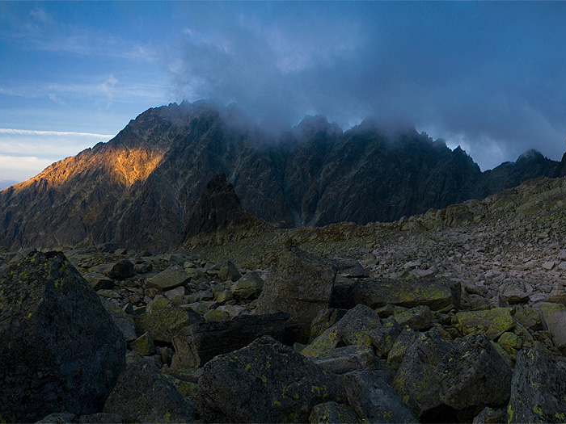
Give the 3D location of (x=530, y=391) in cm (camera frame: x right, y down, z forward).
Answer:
(233, 169, 333)

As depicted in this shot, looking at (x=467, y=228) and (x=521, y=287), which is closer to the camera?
(x=521, y=287)

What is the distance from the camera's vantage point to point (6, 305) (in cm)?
455

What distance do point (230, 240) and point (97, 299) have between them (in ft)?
162

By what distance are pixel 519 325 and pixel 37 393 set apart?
7.43m

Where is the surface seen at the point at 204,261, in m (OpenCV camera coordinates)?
(-4.59, 2.93, 21.70)

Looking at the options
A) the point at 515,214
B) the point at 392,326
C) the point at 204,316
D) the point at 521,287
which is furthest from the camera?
the point at 515,214

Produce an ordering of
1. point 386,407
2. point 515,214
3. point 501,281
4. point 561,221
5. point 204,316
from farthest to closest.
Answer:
point 515,214
point 561,221
point 501,281
point 204,316
point 386,407

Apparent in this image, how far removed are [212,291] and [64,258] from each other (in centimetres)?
770

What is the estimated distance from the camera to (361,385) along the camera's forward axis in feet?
13.8

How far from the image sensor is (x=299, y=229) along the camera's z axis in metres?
42.2

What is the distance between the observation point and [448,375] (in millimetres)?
4258

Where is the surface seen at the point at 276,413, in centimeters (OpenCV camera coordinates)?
(-7, 229, 414)

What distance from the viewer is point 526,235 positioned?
1980 cm

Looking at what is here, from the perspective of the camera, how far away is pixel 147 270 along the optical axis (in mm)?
14952

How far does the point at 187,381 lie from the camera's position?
540cm

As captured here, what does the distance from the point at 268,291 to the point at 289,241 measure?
104ft

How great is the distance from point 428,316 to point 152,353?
537 centimetres

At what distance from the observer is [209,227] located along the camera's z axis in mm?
59403

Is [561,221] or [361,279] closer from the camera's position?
[361,279]

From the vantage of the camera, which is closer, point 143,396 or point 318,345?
point 143,396

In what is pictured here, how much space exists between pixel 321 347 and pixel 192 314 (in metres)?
3.06

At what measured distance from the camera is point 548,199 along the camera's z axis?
2629 cm
